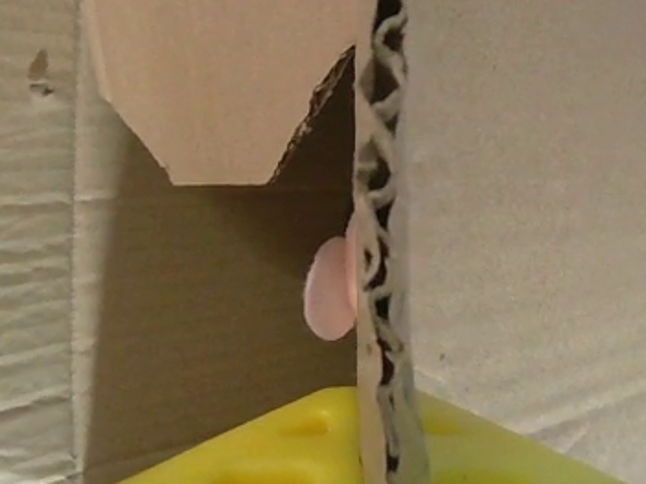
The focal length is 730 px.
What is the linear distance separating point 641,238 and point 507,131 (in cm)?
5.0

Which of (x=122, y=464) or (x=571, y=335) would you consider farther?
(x=122, y=464)

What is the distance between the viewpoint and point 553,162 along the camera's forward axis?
0.433 feet

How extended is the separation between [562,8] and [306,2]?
4.9cm

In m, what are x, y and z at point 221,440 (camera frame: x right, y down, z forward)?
(-0.011, 0.021, 0.080)

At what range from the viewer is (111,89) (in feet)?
0.675

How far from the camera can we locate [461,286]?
117mm

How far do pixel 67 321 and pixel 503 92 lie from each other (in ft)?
0.482

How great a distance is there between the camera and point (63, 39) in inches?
8.07

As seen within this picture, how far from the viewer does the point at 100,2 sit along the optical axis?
20.2 cm

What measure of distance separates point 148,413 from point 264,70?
0.411 feet

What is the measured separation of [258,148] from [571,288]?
0.069 meters

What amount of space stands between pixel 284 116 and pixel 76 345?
0.110m

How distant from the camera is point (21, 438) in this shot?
0.684 ft

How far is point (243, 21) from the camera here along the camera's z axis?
146 millimetres

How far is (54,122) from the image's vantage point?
0.678 ft

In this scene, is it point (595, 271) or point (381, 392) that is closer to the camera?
point (381, 392)

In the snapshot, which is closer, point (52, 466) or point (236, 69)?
point (236, 69)

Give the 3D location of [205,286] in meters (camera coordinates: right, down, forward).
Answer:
(-0.037, 0.013, 0.233)

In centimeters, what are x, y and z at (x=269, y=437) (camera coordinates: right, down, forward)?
(-0.6, 2.1, 8.0)

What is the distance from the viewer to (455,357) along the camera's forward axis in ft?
0.381

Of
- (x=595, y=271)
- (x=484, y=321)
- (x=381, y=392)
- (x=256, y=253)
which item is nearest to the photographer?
(x=381, y=392)

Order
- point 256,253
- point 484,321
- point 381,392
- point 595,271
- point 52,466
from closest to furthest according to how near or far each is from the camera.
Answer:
point 381,392
point 484,321
point 595,271
point 52,466
point 256,253
